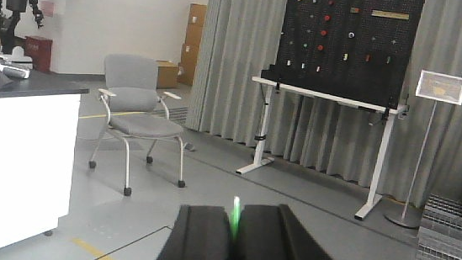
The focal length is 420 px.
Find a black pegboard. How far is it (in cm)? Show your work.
Position in the image: (347, 42)
Edges: (283, 21), (410, 53)
Apparent span = √((410 - 283)² + (53 - 21)²) = 131 px
Real span ≈ 93.8 cm
Depth = focal length × real span / apparent span = 420 × 93.8 / 131 = 300.7 cm
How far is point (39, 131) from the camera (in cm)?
186.7
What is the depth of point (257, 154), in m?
3.67
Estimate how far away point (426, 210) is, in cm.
288.9
